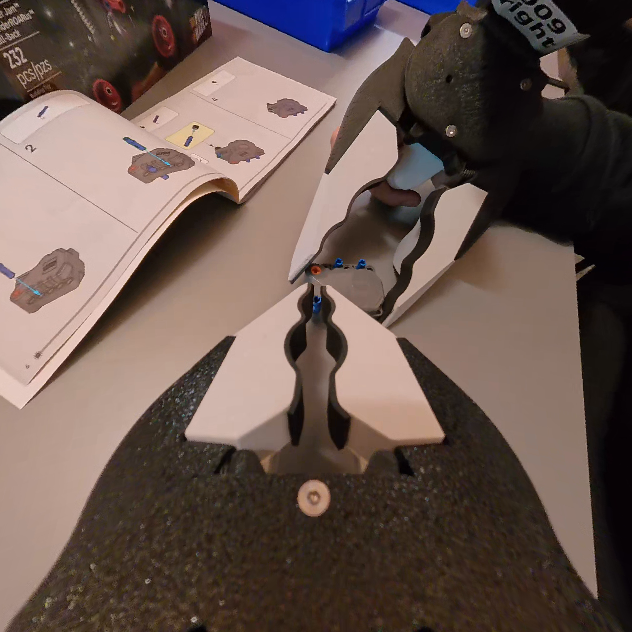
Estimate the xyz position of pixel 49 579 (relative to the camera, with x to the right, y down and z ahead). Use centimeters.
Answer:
(-4.7, 4.7, 4.7)

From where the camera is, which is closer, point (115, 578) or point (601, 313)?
point (115, 578)

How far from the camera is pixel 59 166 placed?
0.159m

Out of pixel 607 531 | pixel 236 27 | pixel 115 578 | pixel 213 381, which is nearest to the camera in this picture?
pixel 115 578

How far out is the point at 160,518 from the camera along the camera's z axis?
0.047 m

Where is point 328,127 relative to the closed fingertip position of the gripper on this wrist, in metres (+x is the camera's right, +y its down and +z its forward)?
(0.013, -0.183, 0.126)

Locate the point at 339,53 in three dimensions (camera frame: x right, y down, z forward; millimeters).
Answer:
(31, -352, 355)

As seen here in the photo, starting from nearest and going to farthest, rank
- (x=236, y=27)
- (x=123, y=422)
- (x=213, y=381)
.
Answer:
(x=213, y=381) < (x=123, y=422) < (x=236, y=27)

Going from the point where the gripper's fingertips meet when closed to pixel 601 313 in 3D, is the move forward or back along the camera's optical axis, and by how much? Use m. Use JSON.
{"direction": "forward", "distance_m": 0.083}

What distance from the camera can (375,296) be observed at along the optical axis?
0.167 m

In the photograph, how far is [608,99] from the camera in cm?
71.5

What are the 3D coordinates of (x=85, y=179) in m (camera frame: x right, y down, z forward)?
(-0.137, -0.081, 0.158)

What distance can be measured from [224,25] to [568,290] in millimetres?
494

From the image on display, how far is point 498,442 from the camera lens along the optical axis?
0.064 metres

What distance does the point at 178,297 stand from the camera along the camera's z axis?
0.171 metres

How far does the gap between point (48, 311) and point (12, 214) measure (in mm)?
64

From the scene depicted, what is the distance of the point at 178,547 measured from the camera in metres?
0.044

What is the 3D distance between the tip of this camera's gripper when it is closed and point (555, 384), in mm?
183

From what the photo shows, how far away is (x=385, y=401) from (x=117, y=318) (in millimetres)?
163

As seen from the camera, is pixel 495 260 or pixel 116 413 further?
pixel 495 260

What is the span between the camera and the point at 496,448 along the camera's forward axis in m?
0.062

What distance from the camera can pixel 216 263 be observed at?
186mm

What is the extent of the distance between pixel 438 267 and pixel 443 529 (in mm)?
142

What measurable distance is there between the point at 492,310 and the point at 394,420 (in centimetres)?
18.5

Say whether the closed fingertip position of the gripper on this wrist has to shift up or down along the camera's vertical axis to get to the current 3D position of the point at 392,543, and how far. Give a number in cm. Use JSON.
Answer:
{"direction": "down", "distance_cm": 5.3}

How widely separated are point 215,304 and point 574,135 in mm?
296

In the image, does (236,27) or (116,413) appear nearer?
(116,413)
